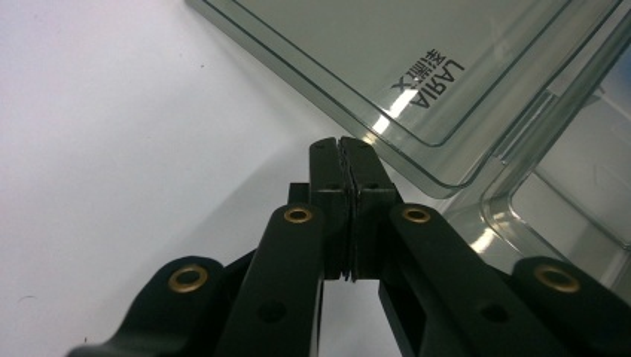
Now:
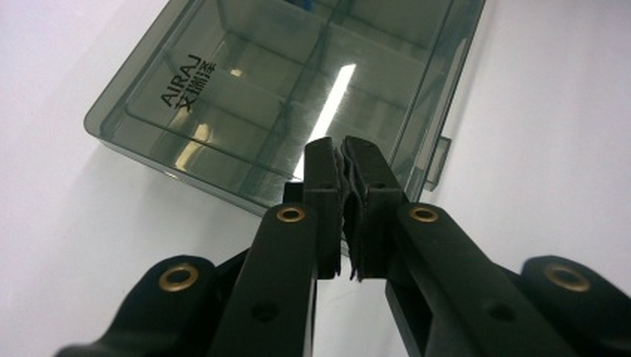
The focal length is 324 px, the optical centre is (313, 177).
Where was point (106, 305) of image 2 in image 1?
out of view
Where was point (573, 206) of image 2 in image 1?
out of view
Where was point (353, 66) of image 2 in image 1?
out of view
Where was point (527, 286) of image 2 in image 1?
on the gripper
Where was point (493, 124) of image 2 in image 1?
out of view
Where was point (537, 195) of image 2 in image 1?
out of view
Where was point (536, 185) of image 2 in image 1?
out of view
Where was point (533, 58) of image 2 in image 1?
out of view
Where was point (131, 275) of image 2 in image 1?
out of view
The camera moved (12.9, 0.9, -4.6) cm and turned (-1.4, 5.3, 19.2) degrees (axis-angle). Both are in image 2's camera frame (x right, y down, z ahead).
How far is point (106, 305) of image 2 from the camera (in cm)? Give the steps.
Same point in image 1: out of view, so can't triangulate
Estimated depth ≈ 15.1 cm
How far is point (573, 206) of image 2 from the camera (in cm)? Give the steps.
Same point in image 1: out of view, so can't triangulate
Estimated depth ≈ 19.2 cm
